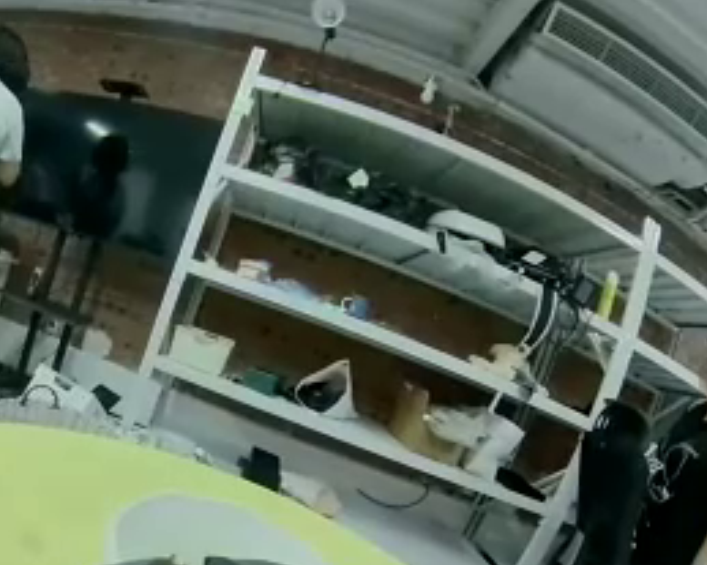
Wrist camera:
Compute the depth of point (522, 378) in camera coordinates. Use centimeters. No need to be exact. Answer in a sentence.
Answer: From where the picture was taken, point (522, 378) is about 220 centimetres away.
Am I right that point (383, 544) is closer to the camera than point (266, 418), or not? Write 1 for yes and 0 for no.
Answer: 1
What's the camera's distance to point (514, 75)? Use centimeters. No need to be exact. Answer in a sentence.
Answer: Point (514, 75) sits 260 centimetres from the camera.
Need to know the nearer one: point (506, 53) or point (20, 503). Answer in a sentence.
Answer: Checking point (506, 53) against point (20, 503), the one with less depth is point (20, 503).
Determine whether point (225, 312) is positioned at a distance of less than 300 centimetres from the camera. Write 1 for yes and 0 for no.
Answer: 1
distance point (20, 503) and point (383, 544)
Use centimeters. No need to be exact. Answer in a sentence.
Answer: A string stretched from point (20, 503) to point (383, 544) would measure 206 centimetres.
